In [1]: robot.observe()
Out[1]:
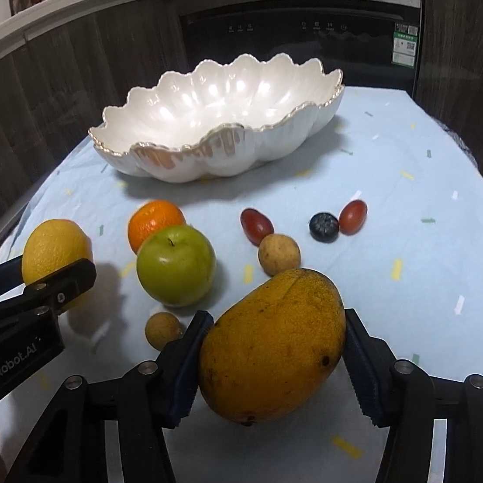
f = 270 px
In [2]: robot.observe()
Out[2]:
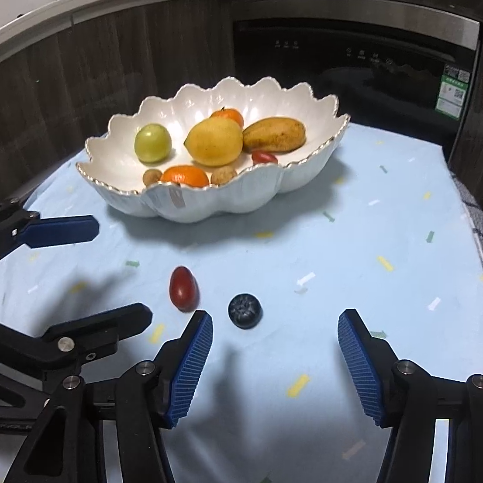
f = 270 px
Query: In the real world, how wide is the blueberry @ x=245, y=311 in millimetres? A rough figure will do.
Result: 23 mm
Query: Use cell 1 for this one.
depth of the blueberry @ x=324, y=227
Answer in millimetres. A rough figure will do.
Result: 180 mm
